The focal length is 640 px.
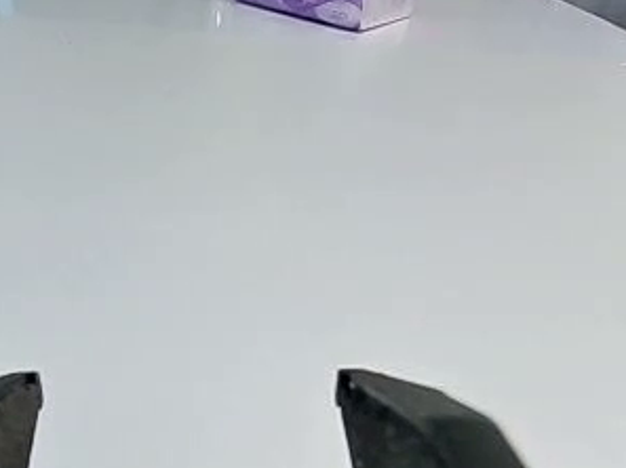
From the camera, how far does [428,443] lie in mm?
70

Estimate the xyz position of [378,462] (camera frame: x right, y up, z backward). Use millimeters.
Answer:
(9, -31, -86)

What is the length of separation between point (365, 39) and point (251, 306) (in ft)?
1.210

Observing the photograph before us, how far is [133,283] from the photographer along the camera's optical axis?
8.12 inches

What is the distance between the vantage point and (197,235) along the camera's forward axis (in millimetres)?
241

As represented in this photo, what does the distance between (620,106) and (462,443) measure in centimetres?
46.2

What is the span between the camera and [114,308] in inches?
7.56

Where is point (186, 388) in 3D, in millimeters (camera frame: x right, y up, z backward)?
(-34, -42, -168)

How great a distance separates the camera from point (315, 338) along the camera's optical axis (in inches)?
7.87

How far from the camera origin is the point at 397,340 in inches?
8.17

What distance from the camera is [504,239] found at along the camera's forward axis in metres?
0.283

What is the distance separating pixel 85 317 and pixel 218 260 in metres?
0.057

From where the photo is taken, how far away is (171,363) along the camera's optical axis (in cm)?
17.6

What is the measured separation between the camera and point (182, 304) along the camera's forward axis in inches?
7.92

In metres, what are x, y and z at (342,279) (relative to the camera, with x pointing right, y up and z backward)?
(0.010, -0.016, -0.233)
